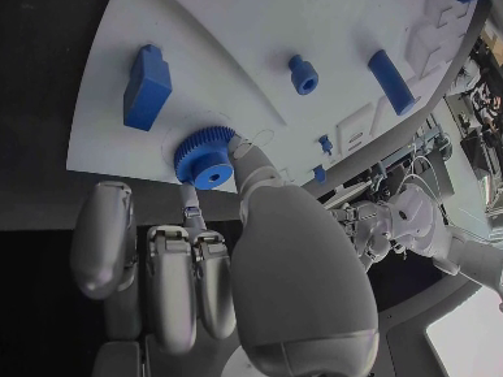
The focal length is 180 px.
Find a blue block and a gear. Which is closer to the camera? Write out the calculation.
Blue block: at (144, 87), depth ≈ 5.1 cm
Gear: at (203, 155), depth ≈ 13.1 cm
Depths: 5.1 < 13.1
Closer: blue block
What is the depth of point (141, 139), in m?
0.104
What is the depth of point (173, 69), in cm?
7.4
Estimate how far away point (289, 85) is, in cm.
9.2
